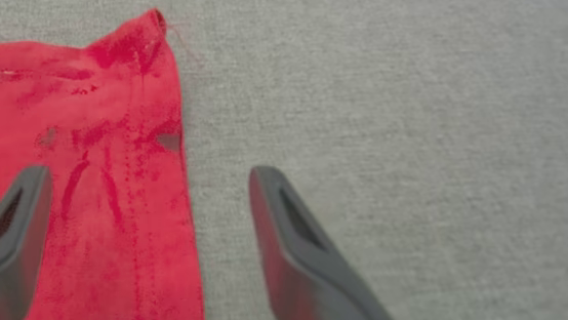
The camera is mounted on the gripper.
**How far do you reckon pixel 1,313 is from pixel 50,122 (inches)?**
roughly 3.9 inches

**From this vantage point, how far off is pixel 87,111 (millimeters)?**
roughly 161 millimeters

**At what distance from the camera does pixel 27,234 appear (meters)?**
roughly 0.079 meters

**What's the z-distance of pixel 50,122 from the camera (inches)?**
roughly 6.1 inches

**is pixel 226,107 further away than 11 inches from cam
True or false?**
false

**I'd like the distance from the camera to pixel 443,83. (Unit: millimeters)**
roughly 217 millimeters

